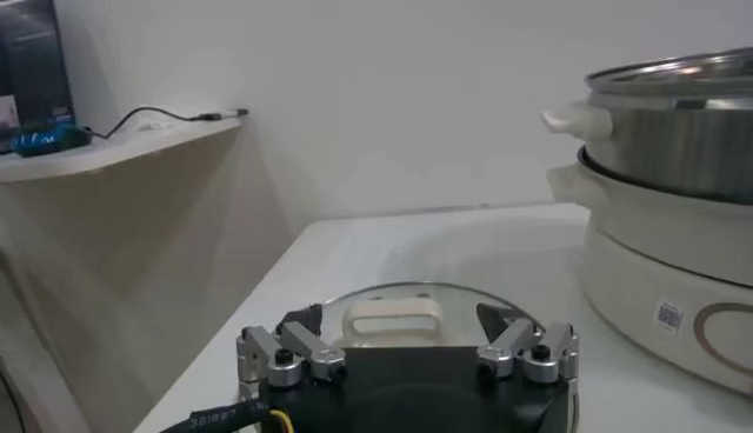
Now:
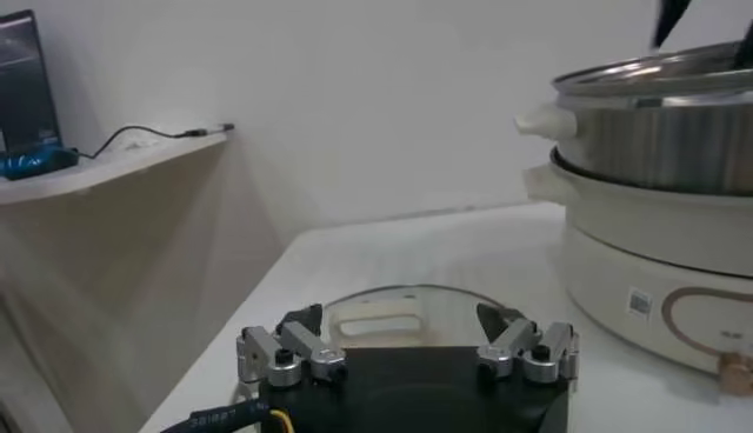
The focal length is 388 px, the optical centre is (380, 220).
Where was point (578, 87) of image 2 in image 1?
[614, 85]
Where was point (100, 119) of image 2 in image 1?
[114, 101]
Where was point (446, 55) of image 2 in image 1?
[469, 48]
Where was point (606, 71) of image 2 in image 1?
[644, 69]
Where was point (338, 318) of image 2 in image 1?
[351, 314]
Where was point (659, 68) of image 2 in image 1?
[701, 69]
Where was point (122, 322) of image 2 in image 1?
[129, 304]
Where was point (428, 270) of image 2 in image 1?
[441, 267]
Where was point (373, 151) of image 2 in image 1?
[388, 143]
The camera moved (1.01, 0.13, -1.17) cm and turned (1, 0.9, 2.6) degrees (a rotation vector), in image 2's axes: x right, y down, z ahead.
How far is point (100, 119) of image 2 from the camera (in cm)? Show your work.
Same point in image 1: (114, 101)
Lens distortion: small
Without the rotation = (114, 101) rotated by (-1, -0.9, -2.6) degrees = (101, 119)
Disparity in x = 101 − 100 = 1 px, too small to triangulate
Depth ≈ 73.7 cm
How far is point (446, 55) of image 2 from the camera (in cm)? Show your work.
Same point in image 1: (469, 48)
Lens distortion: small
Without the rotation = (469, 48) rotated by (-1, -0.9, -2.6) degrees = (454, 53)
Disparity in x = 454 − 446 = 8 px, too small to triangulate
Depth ≈ 62.1 cm
